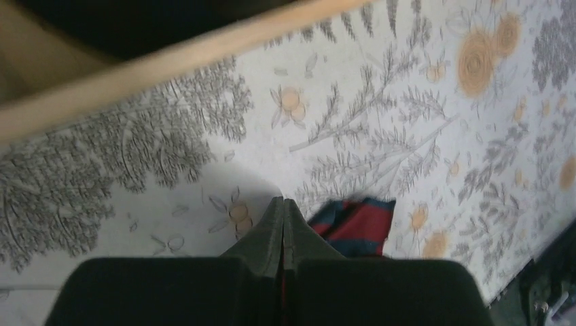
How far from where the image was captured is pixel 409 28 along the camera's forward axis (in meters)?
0.172

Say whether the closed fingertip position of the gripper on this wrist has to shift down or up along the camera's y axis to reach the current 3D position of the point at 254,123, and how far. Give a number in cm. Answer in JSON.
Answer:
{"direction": "up", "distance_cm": 3.9}

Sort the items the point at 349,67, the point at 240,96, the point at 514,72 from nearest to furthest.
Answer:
the point at 240,96 → the point at 349,67 → the point at 514,72

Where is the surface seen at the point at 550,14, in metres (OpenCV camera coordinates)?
(0.218, -0.126, 0.242)

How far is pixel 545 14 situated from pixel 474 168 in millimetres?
141

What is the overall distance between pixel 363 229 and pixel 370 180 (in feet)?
0.099

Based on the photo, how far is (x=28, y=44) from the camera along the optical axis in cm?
9.3

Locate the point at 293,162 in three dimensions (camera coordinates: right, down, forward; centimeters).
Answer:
(0.2, -0.2, 15.2)

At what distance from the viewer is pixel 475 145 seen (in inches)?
8.92

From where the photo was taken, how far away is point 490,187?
249 mm

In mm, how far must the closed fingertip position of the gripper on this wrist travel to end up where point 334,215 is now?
36

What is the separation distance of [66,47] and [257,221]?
0.340 feet

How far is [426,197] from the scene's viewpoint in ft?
0.690

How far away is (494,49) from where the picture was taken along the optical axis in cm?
21.6

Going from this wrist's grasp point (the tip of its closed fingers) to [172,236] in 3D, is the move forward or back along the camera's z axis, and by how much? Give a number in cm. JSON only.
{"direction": "back", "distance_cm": 1.9}

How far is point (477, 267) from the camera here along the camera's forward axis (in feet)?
0.867

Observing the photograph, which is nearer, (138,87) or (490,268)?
(138,87)

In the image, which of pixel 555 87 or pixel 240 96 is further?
pixel 555 87

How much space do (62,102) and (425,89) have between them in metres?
0.190

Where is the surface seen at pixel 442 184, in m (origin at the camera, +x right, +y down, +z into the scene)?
(0.114, 0.014, 0.216)

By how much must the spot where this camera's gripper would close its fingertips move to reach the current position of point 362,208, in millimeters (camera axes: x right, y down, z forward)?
(45, 6, 22)

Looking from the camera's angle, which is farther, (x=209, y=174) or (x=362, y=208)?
(x=362, y=208)

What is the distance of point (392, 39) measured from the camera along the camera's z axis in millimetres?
168

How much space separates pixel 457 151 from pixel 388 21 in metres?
0.112

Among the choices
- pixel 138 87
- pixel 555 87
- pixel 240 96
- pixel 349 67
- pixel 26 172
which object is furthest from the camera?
pixel 555 87

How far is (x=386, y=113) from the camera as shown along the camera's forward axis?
0.176 m

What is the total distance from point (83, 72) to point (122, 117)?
0.064 ft
